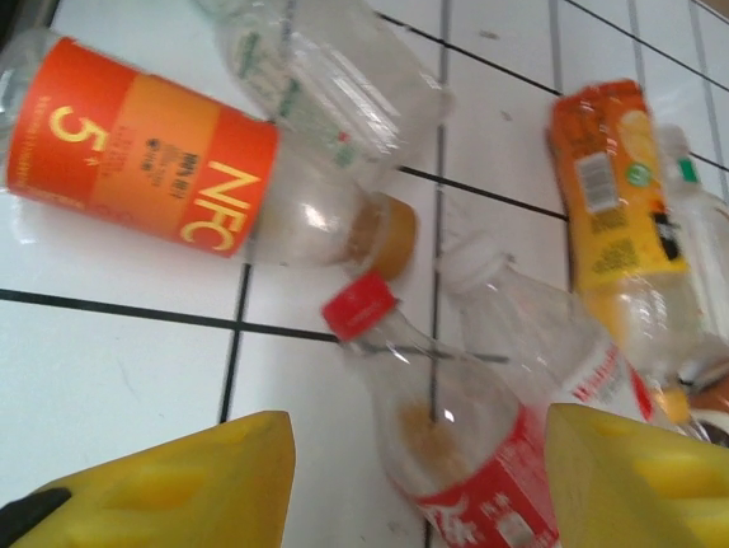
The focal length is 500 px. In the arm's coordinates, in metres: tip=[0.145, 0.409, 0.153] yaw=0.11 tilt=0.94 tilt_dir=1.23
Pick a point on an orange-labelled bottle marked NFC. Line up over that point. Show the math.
Orange-labelled bottle marked NFC: pixel (141, 160)
Where the gripper would land: (245, 434)
Offset right in the picture ≈ -0.055 m
Offset up in the picture ≈ 0.085 m
Picture right, in the arm's axes = (cos(yaw), sin(yaw)) = (cos(0.11), sin(0.11)) = (0.994, 0.110)
Picture up, in the arm's axes = (-sin(yaw), cos(yaw)) = (-0.110, 0.994)
Move = offset right × picture right + offset up × picture up = -0.055 × (0.994, 0.110) + 0.085 × (-0.110, 0.994) = (-0.064, 0.078) m
Goal = tip + move = (0.145, 0.409) + (-0.064, 0.078) = (0.081, 0.487) m
Distance to move = √((-0.064)² + 0.078²) = 0.101 m
Lined up already (within 0.02 m)? 0.101 ≥ 0.02, so no
